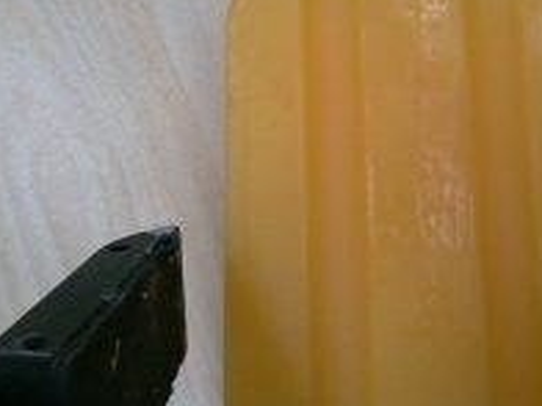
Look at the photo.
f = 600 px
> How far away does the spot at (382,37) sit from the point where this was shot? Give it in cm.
Looks like 11.4 centimetres.
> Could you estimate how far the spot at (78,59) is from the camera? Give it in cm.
That's 15.1 centimetres.
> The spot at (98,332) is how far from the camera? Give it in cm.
Around 7.0 centimetres.
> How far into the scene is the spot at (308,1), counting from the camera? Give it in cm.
I'd estimate 11.7 centimetres.
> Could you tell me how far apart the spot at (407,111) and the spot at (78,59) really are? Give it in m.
My estimate is 0.083 metres.
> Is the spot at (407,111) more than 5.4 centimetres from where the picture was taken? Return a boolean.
true
